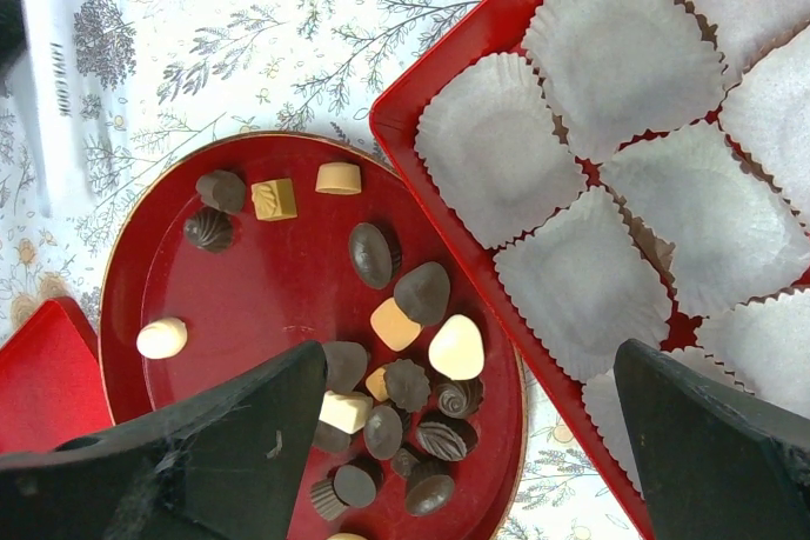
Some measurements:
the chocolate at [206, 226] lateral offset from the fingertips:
0.166 m left.
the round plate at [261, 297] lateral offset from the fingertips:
0.136 m left.
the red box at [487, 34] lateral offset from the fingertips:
0.007 m right.
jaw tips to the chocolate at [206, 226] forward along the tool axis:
0.150 m.
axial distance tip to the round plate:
0.124 m.
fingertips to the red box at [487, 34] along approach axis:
0.152 m.
